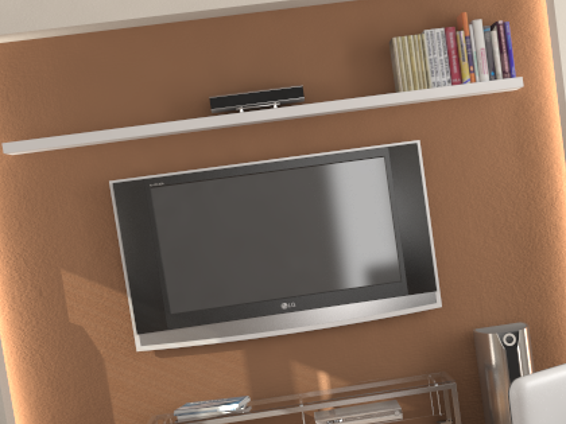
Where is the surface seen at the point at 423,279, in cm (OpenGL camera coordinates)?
(73, -35, -620)

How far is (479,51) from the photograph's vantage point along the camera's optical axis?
610 centimetres

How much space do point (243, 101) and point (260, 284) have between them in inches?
36.7

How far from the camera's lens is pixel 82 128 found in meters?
6.29

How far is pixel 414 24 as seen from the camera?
20.6 feet

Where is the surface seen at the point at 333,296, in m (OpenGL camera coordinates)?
(0.26, -0.44, -6.20)

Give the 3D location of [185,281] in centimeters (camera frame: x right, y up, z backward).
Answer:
(-50, -36, -620)

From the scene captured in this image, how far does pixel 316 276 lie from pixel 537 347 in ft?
4.13

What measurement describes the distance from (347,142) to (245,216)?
66 centimetres

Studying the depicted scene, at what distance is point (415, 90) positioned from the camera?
6.09 meters

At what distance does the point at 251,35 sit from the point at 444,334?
185 cm

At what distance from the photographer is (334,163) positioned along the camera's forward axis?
20.3 ft

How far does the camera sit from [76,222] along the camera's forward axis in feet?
20.6

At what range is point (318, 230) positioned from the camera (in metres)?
6.20

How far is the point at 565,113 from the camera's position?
608cm

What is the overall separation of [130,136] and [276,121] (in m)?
0.75

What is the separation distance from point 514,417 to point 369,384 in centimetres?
238

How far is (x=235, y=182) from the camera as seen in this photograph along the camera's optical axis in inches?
244
